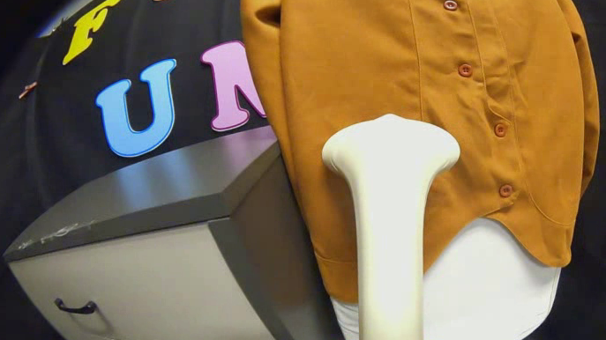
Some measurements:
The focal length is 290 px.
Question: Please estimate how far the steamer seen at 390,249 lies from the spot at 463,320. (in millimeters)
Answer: around 349 mm

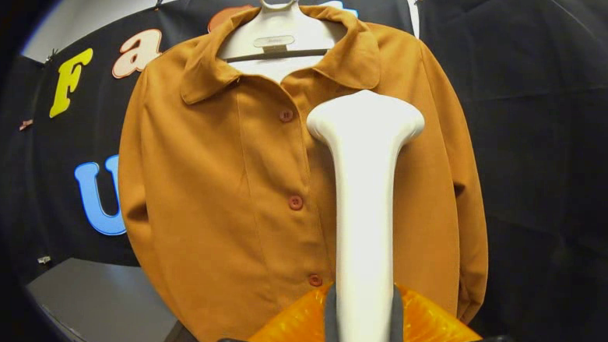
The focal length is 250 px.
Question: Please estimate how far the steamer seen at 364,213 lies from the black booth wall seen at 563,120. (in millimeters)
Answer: around 617 mm

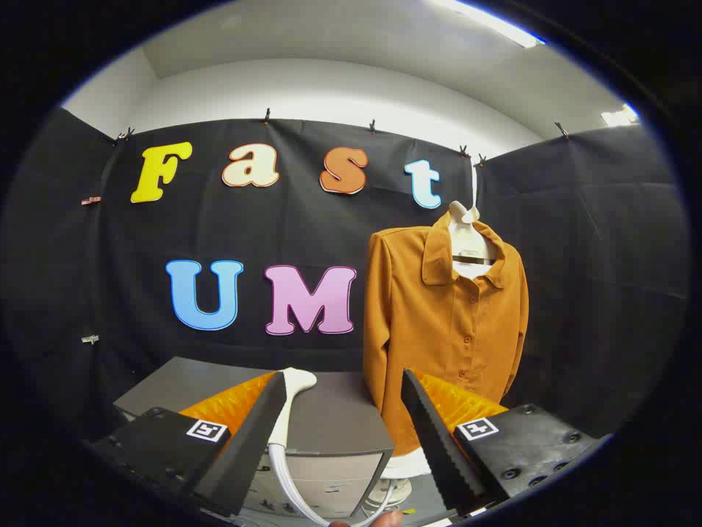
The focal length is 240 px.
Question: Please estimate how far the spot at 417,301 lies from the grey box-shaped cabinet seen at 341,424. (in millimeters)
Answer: around 311 mm

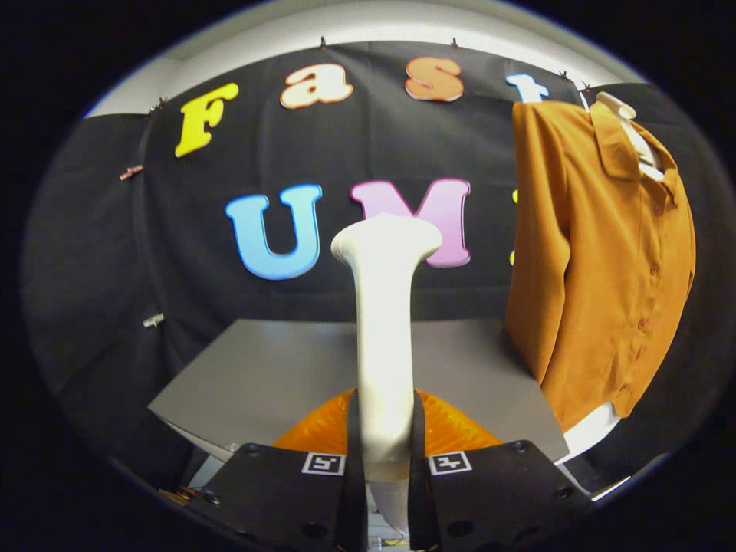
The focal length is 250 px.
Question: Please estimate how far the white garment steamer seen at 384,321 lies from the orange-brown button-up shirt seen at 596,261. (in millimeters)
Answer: around 274 mm

